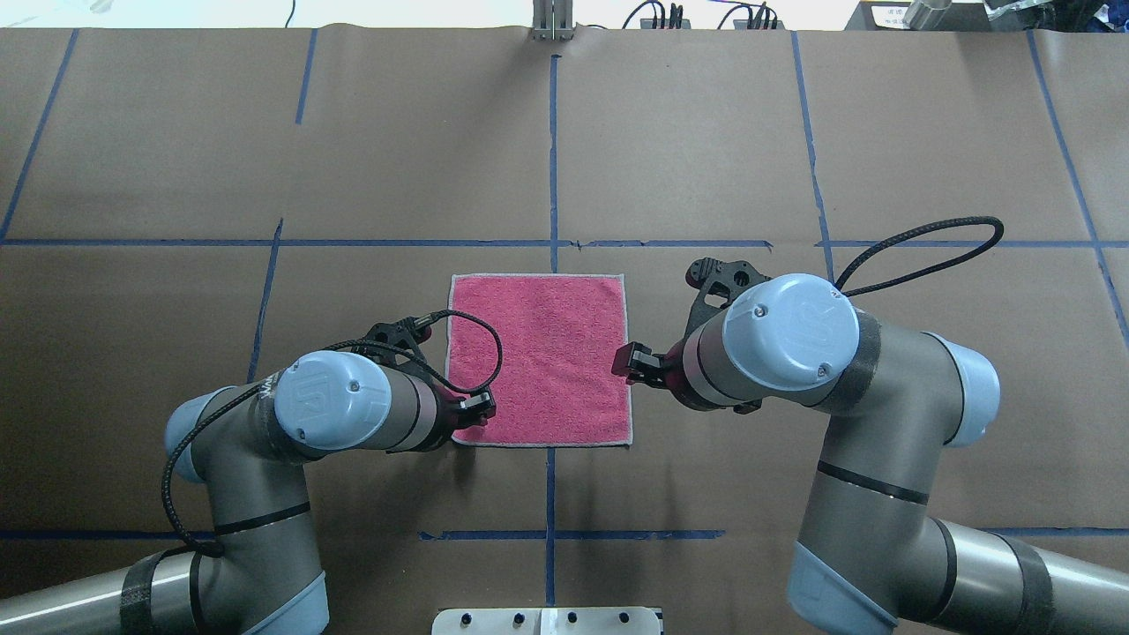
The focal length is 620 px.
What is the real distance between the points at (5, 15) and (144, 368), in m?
0.872
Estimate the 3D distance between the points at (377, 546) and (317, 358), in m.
0.369
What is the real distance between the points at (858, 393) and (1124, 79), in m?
1.034
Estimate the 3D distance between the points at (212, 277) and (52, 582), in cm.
41.1
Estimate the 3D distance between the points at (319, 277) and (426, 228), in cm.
16.5
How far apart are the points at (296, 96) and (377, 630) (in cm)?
79.2
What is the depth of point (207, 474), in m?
0.506
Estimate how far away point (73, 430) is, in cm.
79.4
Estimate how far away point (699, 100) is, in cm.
98.8
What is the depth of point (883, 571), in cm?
41.1
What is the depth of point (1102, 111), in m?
0.989
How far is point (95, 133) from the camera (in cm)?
95.6
